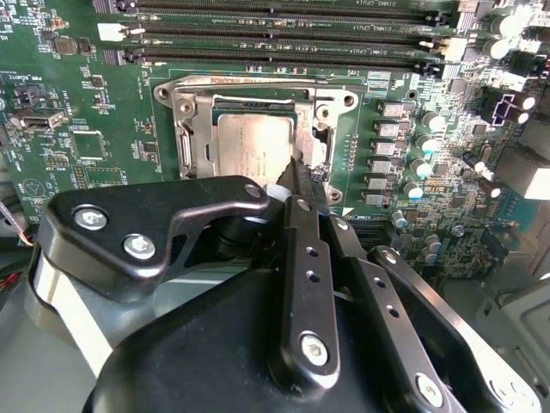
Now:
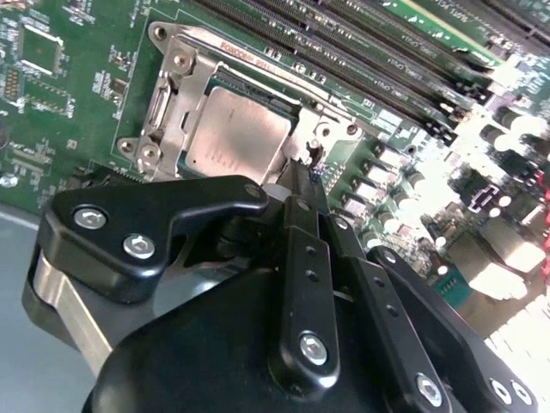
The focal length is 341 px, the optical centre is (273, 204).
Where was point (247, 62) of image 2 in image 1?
[237, 83]
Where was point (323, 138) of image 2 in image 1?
[325, 119]
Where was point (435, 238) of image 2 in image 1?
[473, 166]
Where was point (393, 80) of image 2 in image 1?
[365, 43]
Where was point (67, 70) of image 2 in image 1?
[111, 151]
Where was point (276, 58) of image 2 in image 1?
[258, 71]
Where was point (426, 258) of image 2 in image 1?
[476, 187]
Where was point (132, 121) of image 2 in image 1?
[171, 169]
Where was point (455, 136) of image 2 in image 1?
[443, 65]
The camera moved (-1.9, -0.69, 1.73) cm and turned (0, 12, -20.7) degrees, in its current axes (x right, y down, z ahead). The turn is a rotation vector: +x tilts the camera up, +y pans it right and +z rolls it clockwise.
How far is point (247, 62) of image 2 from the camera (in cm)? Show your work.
Same point in image 1: (237, 83)
Lens distortion: small
With the camera's turn undone = (237, 83) rotated by (0, -12, 20.7) degrees = (211, 61)
Parallax in x = 211 - 247 = -36 px
Pixels from centre = 211 - 273 = -62 px
Depth = (focal length · move right - pixels from centre · move ahead) / parallax = (341 · (-1.9) - (-62) · 1.73) / (-36) = (-647.9 - (-107.26)) / (-36) = -540.64 / (-36) = 15.0 cm
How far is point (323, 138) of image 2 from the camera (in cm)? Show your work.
Same point in image 1: (325, 119)
Lens distortion: small
With the camera's turn undone = (325, 119) rotated by (0, -12, 20.7) degrees = (281, 131)
Parallax in x = 281 - 323 = -42 px
Pixels from centre = 281 - 273 = 8 px
Depth = (focal length · move right - pixels from centre · move ahead) / parallax = (341 · (-1.9) - 8 · 1.73) / (-42) = (-647.9 - 13.84) / (-42) = -661.74 / (-42) = 15.8 cm
